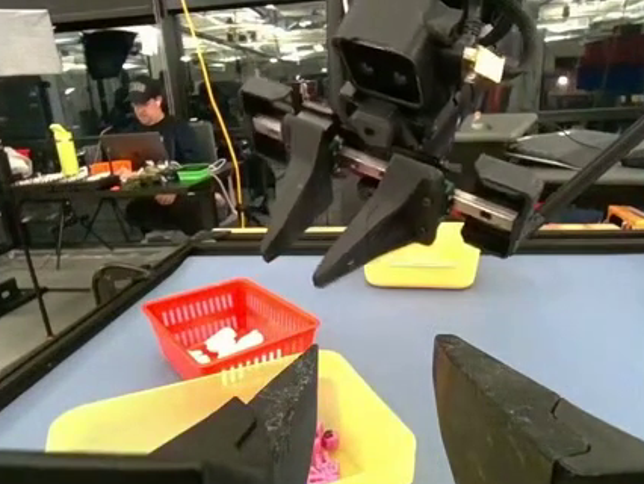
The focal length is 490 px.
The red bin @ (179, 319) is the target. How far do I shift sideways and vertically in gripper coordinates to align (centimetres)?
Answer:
To center the red bin @ (179, 319) on the tool axis, the gripper moves 15.4 centimetres to the left and 15.4 centimetres down.
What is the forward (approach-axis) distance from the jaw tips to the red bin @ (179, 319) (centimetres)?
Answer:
For the fingertips to be even with the red bin @ (179, 319), the arm must advance 35.2 centimetres.
